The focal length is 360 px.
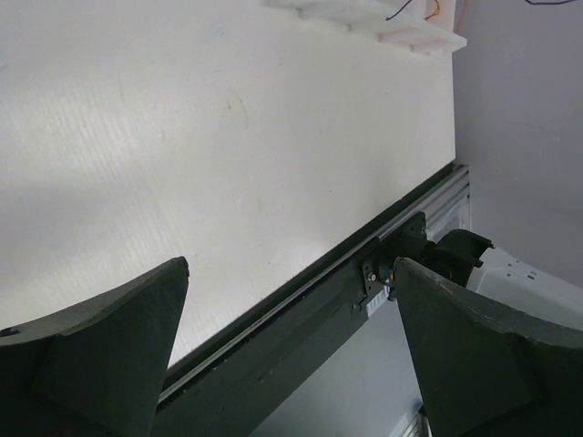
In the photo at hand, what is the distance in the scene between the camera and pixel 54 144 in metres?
0.273

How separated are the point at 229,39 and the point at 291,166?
156 millimetres

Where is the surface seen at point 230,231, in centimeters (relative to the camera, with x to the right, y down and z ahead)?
(-7.0, 0.8, 39.9)

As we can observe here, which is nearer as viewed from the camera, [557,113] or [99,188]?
[99,188]

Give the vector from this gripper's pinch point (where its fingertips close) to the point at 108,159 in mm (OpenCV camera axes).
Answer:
(-155, -72, 152)

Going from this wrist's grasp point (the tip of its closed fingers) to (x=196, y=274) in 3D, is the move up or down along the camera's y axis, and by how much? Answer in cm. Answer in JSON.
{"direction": "down", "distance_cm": 3.6}

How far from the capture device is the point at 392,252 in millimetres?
609

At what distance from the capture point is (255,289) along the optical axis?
44.0cm

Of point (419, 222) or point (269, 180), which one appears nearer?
point (269, 180)

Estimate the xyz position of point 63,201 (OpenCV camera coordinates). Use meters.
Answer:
(-0.185, -0.018, 0.285)

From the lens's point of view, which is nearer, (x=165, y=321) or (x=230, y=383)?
(x=165, y=321)

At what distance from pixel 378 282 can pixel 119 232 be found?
430 mm

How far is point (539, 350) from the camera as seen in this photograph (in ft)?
0.201

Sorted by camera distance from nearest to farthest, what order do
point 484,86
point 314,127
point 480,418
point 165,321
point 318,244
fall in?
point 480,418
point 165,321
point 314,127
point 318,244
point 484,86

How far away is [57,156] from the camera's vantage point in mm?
277

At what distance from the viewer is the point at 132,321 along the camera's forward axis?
0.323 ft

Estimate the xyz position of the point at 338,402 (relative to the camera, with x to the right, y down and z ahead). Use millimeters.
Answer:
(76, 304, 605)

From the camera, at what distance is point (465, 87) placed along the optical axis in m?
0.718

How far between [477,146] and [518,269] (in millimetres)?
358

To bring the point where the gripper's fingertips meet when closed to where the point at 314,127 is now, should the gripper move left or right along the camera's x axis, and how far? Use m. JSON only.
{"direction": "right", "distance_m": 0.029}

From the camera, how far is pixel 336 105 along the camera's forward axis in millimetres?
477

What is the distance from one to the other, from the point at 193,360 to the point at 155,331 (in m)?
0.316

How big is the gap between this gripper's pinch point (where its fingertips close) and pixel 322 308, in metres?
0.397

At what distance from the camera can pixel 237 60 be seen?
14.43 inches

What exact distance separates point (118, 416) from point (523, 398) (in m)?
0.093

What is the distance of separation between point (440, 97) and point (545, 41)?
183 mm

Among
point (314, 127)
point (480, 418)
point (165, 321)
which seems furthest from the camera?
point (314, 127)
